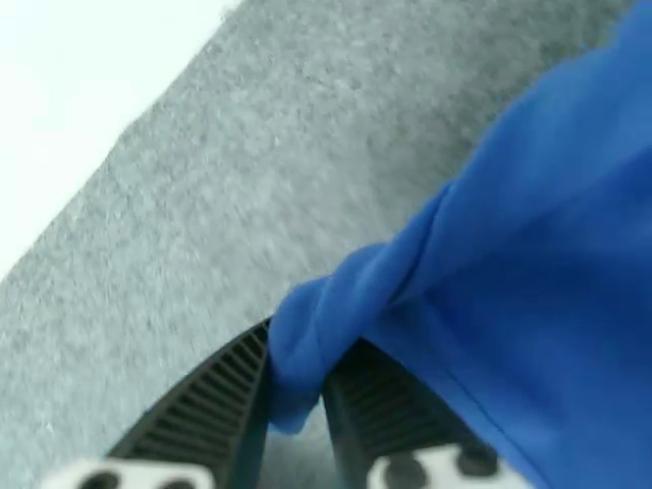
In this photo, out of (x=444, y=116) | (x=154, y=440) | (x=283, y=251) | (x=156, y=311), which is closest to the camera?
(x=154, y=440)

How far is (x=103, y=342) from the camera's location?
0.325 meters

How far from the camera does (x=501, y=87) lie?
0.748ft

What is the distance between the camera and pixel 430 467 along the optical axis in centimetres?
7.4

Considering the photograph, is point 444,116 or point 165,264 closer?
point 444,116

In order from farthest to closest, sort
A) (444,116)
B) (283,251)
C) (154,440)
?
(283,251) → (444,116) → (154,440)

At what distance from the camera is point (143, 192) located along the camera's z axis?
1.067 ft

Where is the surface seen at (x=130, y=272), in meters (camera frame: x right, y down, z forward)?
(-0.135, 0.019, 0.321)

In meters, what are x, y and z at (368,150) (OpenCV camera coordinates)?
(0.024, -0.053, 0.255)

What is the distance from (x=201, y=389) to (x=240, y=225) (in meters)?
0.194

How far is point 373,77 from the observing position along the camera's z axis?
0.849 feet

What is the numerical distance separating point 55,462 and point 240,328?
0.188m

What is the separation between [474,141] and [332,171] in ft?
0.255

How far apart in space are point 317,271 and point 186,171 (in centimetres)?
12.1

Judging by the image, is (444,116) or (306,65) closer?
(444,116)

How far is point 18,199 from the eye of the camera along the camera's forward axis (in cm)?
35.2

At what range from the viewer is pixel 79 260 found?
1.132ft

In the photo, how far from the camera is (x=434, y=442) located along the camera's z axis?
0.083 metres

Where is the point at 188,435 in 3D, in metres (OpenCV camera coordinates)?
(-0.025, 0.035, 0.085)

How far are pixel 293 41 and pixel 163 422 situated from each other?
0.835ft

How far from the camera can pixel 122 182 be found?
335mm

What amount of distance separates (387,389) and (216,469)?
1.56 inches

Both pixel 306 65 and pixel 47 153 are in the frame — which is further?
pixel 47 153
